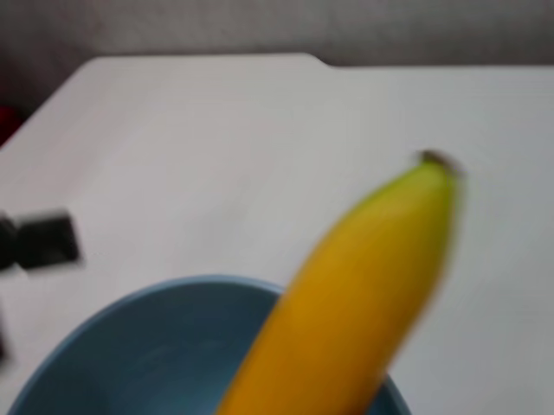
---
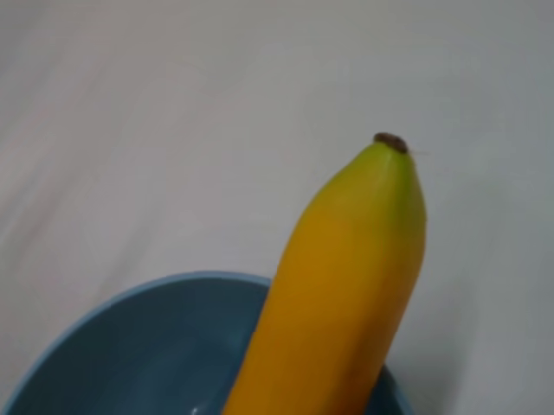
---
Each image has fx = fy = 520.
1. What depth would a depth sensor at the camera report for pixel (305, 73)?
335 mm or so.
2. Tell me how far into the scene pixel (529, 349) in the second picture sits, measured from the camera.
Close to 221 mm.
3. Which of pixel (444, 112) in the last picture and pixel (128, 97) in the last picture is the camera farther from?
Pixel (128, 97) in the last picture, it's more distant.
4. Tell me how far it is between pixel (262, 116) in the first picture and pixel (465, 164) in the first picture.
About 206 mm, straight-line.
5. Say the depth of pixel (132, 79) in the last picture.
385 mm, roughly.
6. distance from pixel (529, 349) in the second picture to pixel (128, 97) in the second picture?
That's roughly 299 mm.
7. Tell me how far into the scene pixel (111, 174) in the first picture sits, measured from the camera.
Somewhere near 538 mm.
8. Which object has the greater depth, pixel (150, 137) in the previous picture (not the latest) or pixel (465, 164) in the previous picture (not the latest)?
The farther one is pixel (150, 137) in the previous picture (not the latest).
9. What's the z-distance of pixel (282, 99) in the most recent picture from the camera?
Estimated at 331 mm.
